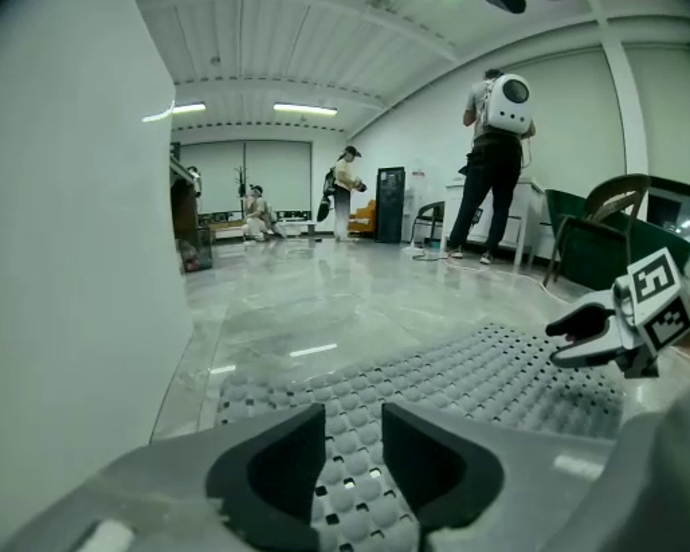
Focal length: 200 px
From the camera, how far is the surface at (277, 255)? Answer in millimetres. 1522
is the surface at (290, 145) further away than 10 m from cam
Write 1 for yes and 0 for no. 0
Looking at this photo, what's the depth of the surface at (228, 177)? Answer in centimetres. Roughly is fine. 426
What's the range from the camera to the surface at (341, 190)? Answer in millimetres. 2764
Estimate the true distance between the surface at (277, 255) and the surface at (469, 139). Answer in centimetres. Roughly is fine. 284
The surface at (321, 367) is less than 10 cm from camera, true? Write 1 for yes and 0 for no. 0
